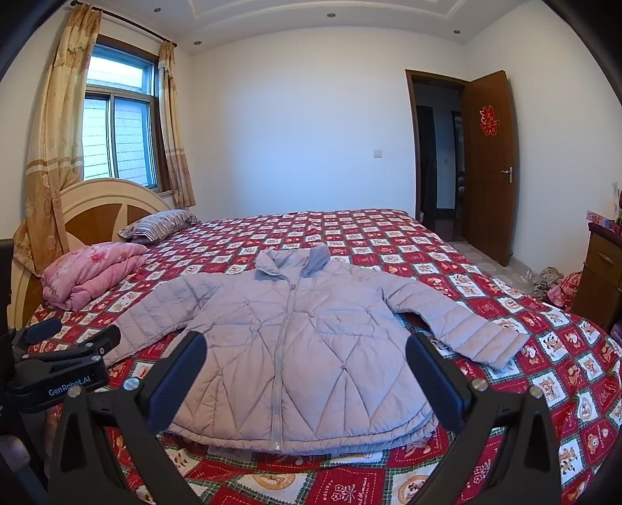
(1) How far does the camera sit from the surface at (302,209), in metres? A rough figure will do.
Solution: I'd estimate 2.52 m.
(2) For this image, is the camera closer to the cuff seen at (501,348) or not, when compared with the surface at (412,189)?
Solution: Yes.
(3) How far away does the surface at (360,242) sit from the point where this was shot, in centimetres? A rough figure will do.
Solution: It's 100 cm away.
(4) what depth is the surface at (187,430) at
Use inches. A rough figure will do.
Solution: Depth: 11 in.
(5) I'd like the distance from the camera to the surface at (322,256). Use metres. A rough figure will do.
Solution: Around 0.74 m.
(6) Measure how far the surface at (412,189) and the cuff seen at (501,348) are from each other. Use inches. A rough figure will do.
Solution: Just about 96 in.
